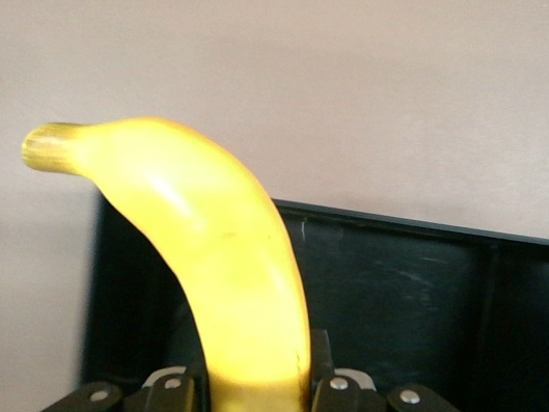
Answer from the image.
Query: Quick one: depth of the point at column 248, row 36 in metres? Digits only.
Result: 0.359
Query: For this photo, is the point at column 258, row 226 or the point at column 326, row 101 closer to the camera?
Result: point at column 258, row 226
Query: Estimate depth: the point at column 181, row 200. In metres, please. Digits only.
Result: 0.108
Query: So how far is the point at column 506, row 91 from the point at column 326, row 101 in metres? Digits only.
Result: 0.157
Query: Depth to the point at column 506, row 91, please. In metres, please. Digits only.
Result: 0.342
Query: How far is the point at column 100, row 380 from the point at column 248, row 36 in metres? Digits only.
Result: 0.303
